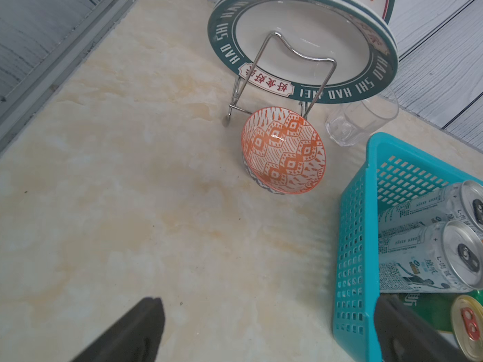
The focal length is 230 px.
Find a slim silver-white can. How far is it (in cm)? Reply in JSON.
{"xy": [433, 258], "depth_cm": 19.7}
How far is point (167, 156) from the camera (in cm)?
28.7
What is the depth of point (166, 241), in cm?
25.2
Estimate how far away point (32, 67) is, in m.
0.306
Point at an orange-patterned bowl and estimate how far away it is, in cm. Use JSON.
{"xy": [280, 140], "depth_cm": 33.6}
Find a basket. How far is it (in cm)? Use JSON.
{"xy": [401, 173], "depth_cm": 32.1}
